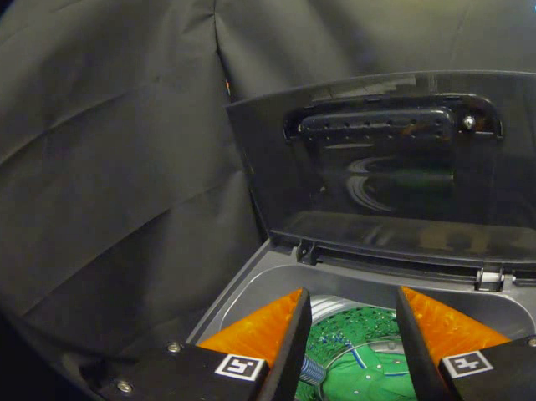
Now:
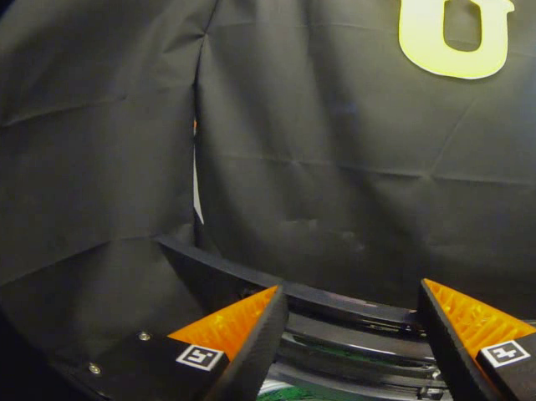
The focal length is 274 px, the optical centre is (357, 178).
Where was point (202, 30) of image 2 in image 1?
[211, 10]
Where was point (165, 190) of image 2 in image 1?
[215, 143]
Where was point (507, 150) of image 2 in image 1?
[515, 45]
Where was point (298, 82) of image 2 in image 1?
[307, 26]
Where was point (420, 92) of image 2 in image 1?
[417, 9]
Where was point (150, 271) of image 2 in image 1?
[214, 222]
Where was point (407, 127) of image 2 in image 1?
[415, 40]
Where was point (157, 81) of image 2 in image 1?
[184, 56]
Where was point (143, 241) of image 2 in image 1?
[203, 194]
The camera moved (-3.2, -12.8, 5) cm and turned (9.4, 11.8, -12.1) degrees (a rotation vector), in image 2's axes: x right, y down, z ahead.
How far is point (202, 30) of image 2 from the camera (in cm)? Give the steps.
In image 1: (211, 10)
Lens distortion: too large to triangulate
Depth by eye ≈ 51.9 cm
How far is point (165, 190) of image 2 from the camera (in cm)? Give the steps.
In image 1: (215, 143)
Lens distortion: too large to triangulate
Depth by eye ≈ 53.1 cm
